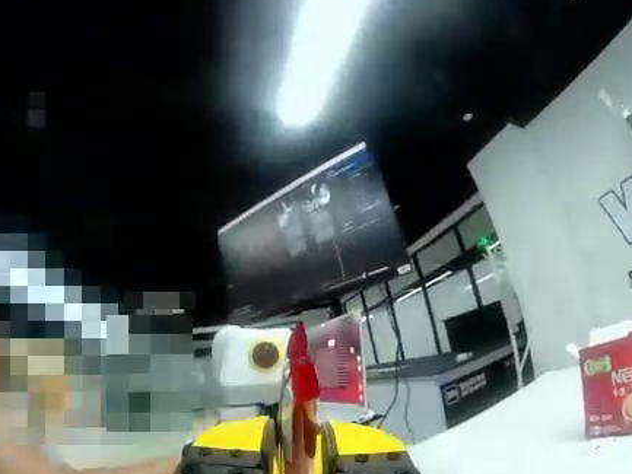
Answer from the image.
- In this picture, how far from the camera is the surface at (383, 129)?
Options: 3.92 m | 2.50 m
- 2.50 m
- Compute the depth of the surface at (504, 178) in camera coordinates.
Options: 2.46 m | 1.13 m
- 2.46 m
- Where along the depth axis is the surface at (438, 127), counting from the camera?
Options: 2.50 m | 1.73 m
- 2.50 m
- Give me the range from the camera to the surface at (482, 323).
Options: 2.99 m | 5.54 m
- 2.99 m
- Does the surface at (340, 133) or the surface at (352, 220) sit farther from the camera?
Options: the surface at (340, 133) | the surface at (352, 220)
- the surface at (340, 133)
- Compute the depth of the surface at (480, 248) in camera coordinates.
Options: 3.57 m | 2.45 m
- 3.57 m
